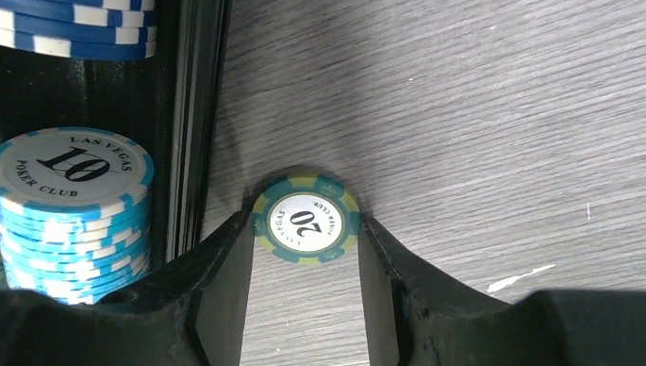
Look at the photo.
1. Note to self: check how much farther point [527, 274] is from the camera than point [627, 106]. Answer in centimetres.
3.9 centimetres
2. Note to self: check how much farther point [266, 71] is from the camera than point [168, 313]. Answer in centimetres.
5.8 centimetres
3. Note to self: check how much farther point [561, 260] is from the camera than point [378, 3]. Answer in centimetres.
4.7 centimetres
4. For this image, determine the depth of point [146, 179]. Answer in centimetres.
11.0 centimetres
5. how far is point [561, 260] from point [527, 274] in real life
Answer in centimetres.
1.3 centimetres
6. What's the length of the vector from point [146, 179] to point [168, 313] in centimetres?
5.7 centimetres
